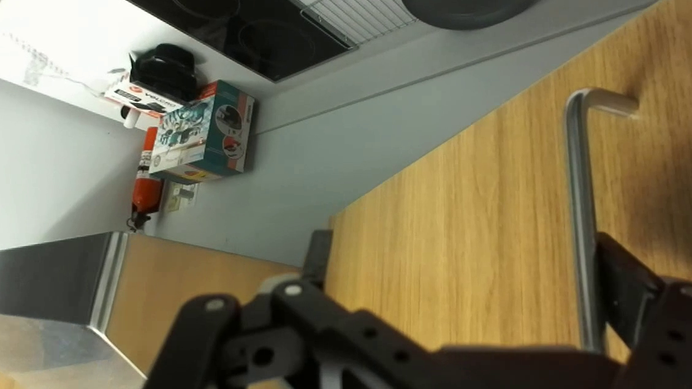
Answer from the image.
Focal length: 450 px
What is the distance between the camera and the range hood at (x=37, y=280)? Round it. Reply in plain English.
It's roughly 46 centimetres from the lens.

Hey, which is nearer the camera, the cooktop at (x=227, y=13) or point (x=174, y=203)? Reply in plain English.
It looks like the cooktop at (x=227, y=13) is nearer.

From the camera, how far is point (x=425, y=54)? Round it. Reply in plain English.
Roughly 100 centimetres.

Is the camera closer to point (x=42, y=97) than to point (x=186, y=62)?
No

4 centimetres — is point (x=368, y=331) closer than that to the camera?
No

